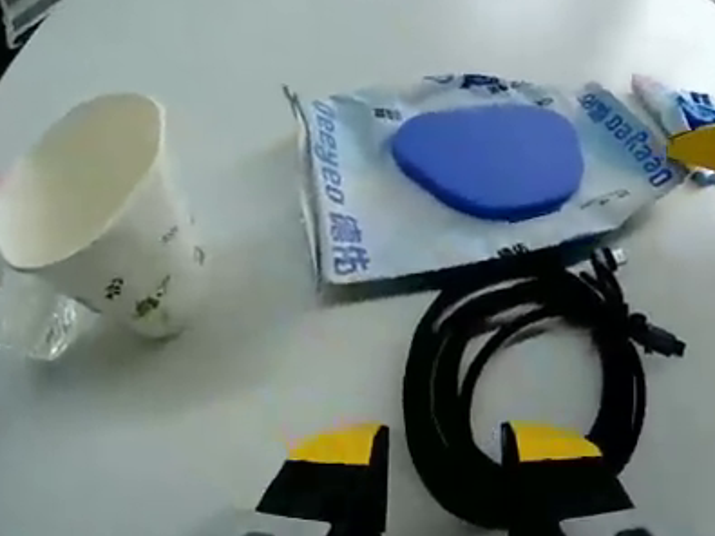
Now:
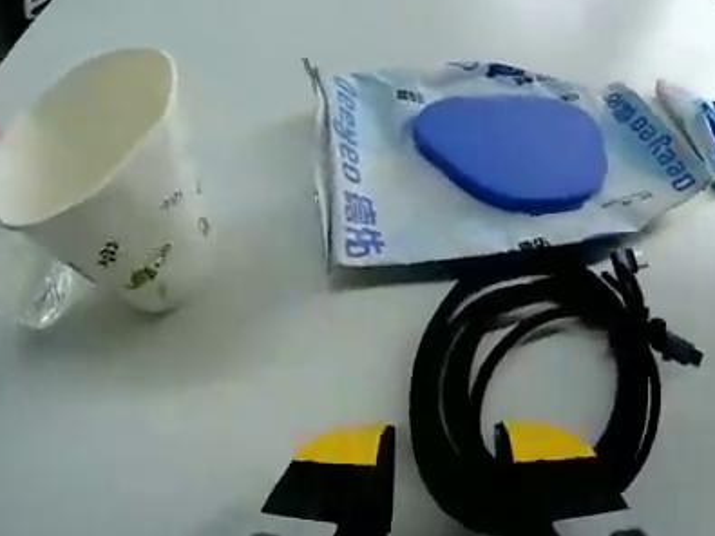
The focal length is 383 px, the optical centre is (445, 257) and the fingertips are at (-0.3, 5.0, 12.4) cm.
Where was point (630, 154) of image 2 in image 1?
[607, 153]
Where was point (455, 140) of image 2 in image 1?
[433, 154]
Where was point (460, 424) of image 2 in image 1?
[451, 425]
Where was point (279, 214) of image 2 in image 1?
[269, 237]
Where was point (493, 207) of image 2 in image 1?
[473, 217]
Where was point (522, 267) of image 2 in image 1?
[503, 272]
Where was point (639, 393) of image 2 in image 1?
[625, 387]
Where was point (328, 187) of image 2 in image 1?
[313, 209]
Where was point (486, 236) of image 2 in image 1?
[467, 246]
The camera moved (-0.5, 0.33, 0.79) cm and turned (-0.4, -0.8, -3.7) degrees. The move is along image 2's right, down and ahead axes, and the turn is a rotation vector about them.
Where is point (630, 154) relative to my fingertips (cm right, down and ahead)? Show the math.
Match in image 1: (607, 153)
Lens distortion: too large to triangulate
Estimated depth ~ 20.1 cm
Right of the camera ~ 10.9 cm
Down from the camera ~ -6.0 cm
From the fingertips = (right, down, depth) - fingertips = (10.9, -6.0, 20.1) - (-0.3, 5.0, 12.4) = (11.2, -11.0, 7.7) cm
Between the fingers? no
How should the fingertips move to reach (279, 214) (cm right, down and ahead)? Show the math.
Match in image 1: (269, 237)
Lens distortion: small
With the camera's turn undone = (269, 237) rotated by (0.4, 0.8, 3.7) degrees = (277, 223)
Parallax in y = 223 - 214 = 9 px, too small to triangulate
Estimated depth ~ 14.9 cm
Right of the camera ~ -6.9 cm
Down from the camera ~ -1.8 cm
From the fingertips = (right, down, depth) - fingertips = (-6.9, -1.8, 14.9) - (-0.3, 5.0, 12.4) = (-6.6, -6.8, 2.5) cm
Between the fingers? no
